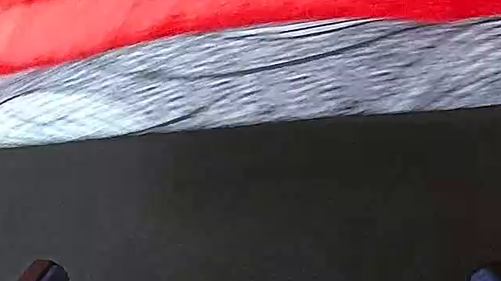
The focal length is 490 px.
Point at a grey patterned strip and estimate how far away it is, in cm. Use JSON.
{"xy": [330, 68], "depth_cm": 15.7}
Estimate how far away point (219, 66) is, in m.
0.16
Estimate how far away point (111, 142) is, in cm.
17.0
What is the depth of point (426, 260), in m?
0.15
